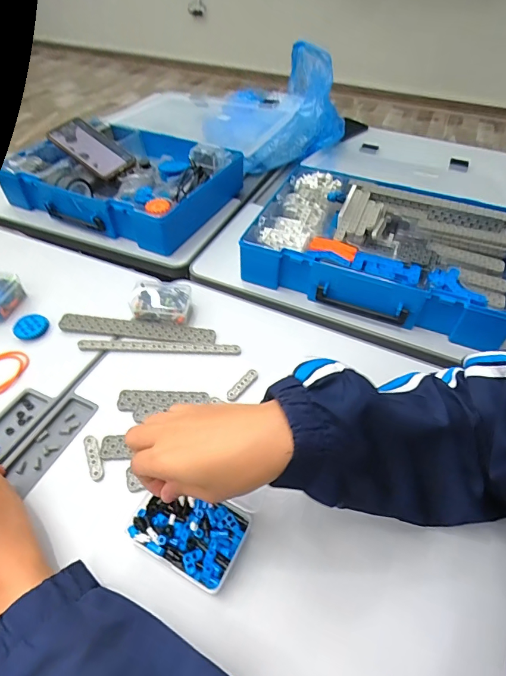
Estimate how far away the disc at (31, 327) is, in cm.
50.4
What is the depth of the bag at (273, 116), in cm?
86.4
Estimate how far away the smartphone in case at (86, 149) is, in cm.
70.3
